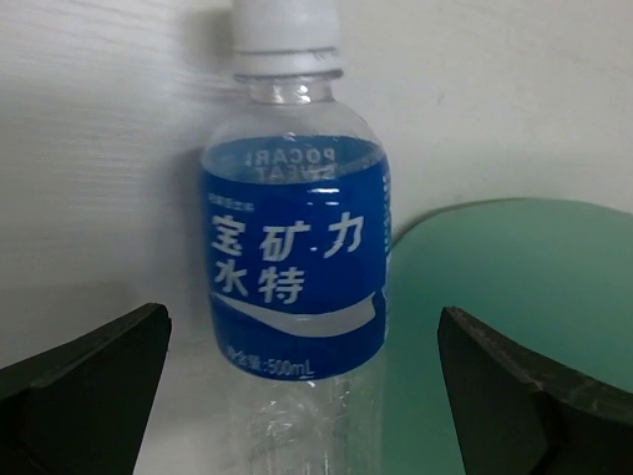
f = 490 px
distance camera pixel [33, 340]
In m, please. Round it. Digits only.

0.17

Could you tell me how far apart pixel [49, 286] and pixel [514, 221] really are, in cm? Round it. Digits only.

19

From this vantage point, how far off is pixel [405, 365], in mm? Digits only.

203

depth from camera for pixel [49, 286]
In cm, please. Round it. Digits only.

16

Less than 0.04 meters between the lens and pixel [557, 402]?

No

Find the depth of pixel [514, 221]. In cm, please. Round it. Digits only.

22

